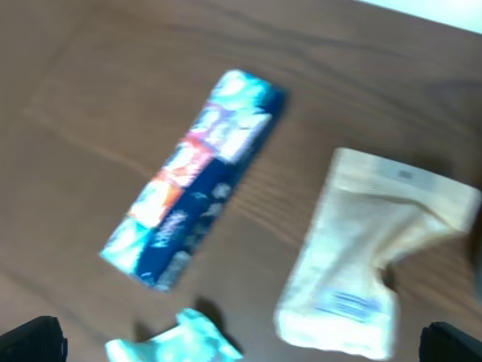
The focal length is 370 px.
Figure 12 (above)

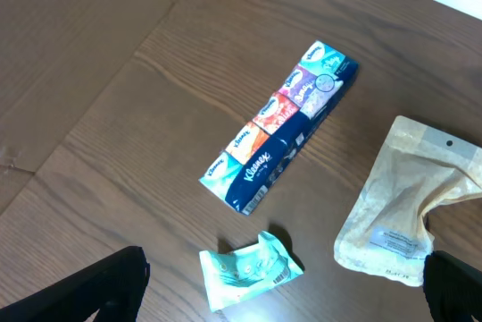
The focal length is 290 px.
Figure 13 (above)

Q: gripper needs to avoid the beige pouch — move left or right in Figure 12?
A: Left
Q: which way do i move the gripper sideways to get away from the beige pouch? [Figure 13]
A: Left
